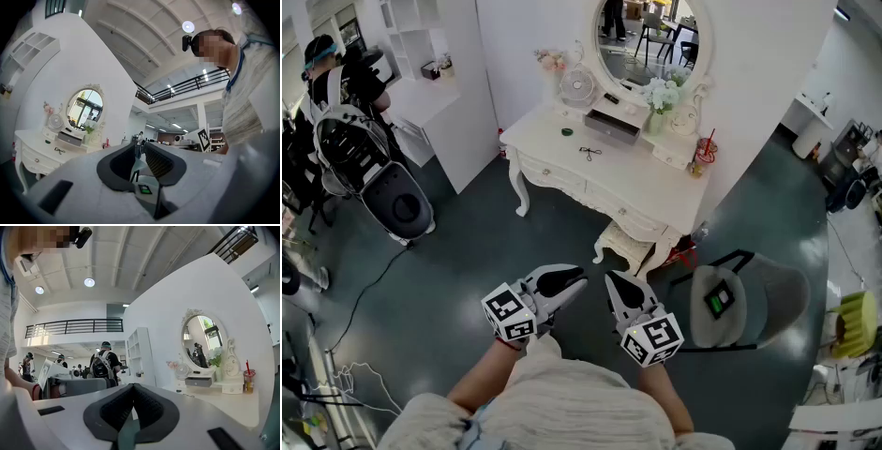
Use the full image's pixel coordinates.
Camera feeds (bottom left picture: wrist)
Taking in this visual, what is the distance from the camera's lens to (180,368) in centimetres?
84.0

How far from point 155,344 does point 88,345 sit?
3.943m

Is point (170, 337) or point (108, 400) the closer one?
point (108, 400)

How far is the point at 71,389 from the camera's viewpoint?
0.090m

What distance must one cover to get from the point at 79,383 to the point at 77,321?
5.005 metres

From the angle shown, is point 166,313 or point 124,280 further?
point 124,280

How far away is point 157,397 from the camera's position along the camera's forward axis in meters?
0.065

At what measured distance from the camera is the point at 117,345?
4415mm

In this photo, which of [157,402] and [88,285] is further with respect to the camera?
[88,285]

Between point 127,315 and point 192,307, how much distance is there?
2.926 m

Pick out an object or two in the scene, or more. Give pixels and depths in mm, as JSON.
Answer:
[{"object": "grey box", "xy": [195, 381], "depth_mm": 547}]

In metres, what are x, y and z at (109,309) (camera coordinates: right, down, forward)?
(-1.881, -1.858, 4.697)

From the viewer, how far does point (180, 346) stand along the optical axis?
0.964 metres

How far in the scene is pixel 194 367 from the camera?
76.8 cm

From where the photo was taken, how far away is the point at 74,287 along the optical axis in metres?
3.839

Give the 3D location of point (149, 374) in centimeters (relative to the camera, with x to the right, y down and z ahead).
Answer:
(19.7, 74.2, 153.3)

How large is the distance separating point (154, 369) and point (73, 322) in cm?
472.4

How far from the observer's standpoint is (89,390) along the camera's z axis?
0.311ft
